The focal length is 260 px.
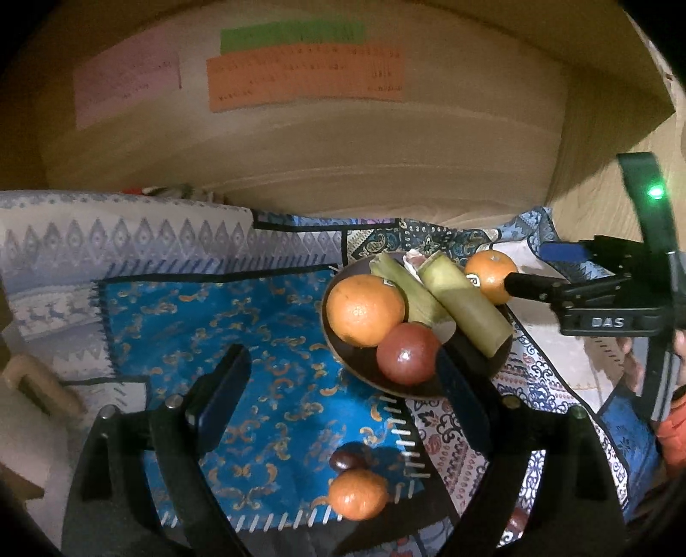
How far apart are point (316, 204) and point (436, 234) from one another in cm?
16.2

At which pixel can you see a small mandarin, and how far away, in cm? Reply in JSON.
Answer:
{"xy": [358, 493], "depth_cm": 11.4}

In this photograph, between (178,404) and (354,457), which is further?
(354,457)

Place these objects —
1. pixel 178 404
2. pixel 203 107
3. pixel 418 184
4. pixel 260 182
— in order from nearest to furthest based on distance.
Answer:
1. pixel 178 404
2. pixel 203 107
3. pixel 260 182
4. pixel 418 184

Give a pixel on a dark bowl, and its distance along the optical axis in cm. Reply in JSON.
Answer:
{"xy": [359, 363], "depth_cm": 20.6}

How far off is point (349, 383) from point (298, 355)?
0.168 feet

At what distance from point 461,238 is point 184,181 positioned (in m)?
0.36

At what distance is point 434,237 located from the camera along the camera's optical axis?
33.6 centimetres

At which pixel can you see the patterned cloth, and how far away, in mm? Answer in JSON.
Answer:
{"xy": [257, 334], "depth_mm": 240}

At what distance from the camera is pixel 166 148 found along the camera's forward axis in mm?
209

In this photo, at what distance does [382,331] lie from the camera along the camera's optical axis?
0.20m

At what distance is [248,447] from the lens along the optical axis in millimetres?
160

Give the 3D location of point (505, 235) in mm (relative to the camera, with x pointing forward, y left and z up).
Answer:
(341, -247, 62)

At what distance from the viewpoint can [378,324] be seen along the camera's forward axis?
0.655 ft

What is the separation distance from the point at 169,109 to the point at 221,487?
13.31 inches

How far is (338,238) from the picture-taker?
0.31 m

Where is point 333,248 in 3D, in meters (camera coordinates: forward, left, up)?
(0.312, 0.011, 0.033)

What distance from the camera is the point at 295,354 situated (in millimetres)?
223

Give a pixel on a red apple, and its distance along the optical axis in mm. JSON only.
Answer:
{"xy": [407, 354], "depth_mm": 179}

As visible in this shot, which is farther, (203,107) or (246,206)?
(246,206)

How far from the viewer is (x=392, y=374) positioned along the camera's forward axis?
0.18 meters
